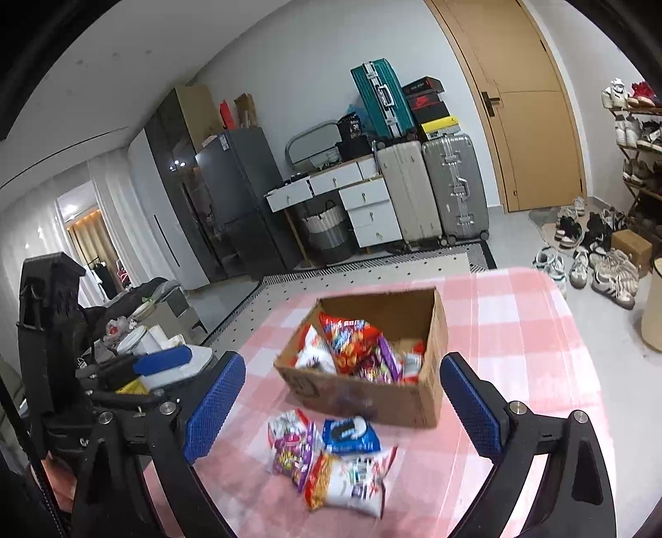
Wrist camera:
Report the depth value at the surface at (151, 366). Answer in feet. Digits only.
0.6

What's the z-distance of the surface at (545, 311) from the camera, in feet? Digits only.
1.3

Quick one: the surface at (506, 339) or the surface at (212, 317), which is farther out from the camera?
surface at (212, 317)

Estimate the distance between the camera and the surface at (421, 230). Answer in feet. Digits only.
6.9

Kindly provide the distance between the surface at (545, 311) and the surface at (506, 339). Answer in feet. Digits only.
0.4

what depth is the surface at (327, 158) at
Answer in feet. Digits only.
7.6

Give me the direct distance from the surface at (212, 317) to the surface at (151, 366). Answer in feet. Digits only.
8.7

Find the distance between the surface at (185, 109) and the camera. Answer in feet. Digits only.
6.6

